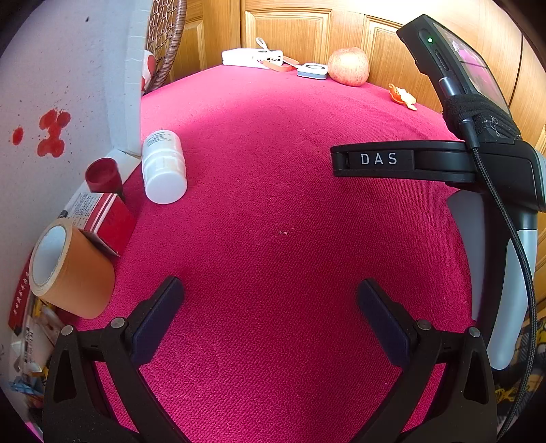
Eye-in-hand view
The distance from the camera to the surface at (x=262, y=87) is 30 cm.
In this image, the depth of the surface at (x=271, y=110) is roughly 24 cm.
The extra depth of the surface at (x=306, y=225) over the surface at (x=385, y=300) is 6 cm.
The distance from the camera to the surface at (x=374, y=97) is 29 cm.
The depth at the surface at (x=420, y=239) is 13 cm.
In this image, the depth of the surface at (x=261, y=96) is roughly 27 cm.
